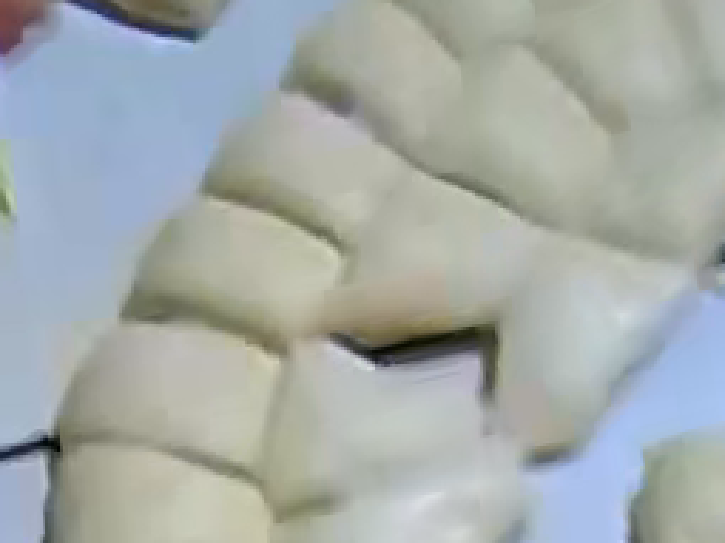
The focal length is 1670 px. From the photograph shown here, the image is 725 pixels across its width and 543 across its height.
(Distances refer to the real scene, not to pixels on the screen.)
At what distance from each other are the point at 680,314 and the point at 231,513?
120 millimetres

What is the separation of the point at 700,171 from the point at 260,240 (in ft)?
0.363

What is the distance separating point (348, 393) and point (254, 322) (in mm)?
29

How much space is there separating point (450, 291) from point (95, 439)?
92 millimetres

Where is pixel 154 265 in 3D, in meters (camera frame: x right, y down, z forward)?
(-0.050, -0.001, 0.414)

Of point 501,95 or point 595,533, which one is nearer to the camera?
point 595,533

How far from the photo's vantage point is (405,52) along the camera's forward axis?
43.5 cm

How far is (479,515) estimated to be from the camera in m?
0.383

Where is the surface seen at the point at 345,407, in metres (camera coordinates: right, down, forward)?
(-0.004, 0.032, 0.392)

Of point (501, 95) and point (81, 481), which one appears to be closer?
point (81, 481)

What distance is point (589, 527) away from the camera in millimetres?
387

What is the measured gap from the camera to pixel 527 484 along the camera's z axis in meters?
0.394

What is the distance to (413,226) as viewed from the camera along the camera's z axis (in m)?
0.416

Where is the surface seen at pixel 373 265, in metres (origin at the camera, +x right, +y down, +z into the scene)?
(0.003, -0.001, 0.411)

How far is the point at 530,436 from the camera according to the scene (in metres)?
0.397

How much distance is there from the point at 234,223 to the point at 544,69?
0.291ft

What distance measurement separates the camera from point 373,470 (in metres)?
0.383

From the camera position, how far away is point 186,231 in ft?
1.367

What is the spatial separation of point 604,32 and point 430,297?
8.4 centimetres

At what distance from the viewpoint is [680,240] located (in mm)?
413
